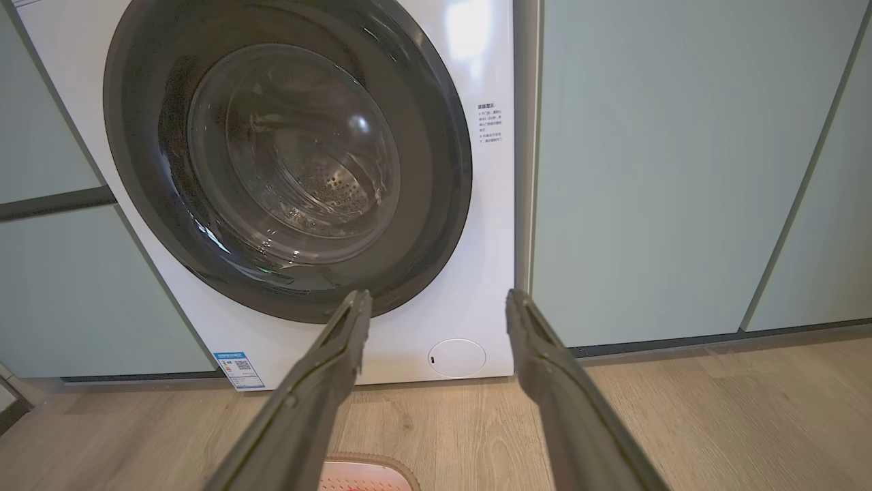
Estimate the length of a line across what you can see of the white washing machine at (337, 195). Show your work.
Real size ≈ 59.6 cm
Edges: (115, 195), (513, 195)
Size in the image = 513 - 115 = 398 px
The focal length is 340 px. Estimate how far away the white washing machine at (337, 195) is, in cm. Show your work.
Depth = focal length · real size / size in the image = 340 · 59.6 / 398 = 50.9 cm
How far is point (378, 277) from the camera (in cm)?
52.3
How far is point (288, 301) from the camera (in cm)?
54.5
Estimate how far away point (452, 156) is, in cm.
42.7
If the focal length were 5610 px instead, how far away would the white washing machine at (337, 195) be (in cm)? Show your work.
Depth = focal length · real size / size in the image = 5610 · 59.6 / 398 = 840.1 cm
